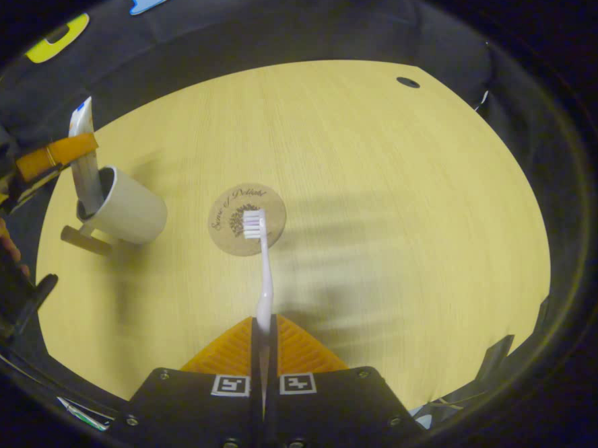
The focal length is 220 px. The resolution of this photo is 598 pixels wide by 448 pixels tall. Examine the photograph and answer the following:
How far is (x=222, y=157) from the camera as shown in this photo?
0.294 metres

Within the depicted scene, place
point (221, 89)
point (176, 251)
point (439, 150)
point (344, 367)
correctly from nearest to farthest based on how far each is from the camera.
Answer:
1. point (344, 367)
2. point (176, 251)
3. point (439, 150)
4. point (221, 89)

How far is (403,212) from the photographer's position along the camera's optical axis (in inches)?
9.30

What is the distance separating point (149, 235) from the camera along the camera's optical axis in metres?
0.233

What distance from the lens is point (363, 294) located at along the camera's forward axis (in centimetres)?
20.6

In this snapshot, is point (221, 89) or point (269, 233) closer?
point (269, 233)

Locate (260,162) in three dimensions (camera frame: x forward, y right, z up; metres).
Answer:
(0.282, -0.051, 0.096)

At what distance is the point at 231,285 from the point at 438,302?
0.235m

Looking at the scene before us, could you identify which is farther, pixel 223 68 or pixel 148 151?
pixel 223 68

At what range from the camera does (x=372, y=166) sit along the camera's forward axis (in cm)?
26.4

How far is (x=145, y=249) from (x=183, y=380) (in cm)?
25.5

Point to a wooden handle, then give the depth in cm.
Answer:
[85, 241], 18.2 cm

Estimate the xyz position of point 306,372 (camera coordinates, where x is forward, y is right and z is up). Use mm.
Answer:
(76, 7, -76)

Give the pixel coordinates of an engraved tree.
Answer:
[238, 222]

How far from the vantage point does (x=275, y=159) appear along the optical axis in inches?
11.11

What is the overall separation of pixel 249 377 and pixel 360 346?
0.530ft

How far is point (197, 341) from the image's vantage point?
194 millimetres

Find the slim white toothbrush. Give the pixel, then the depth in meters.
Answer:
(268,281), 0.148 meters

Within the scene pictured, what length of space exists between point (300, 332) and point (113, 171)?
10.48 inches

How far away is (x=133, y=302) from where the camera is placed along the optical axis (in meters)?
0.215
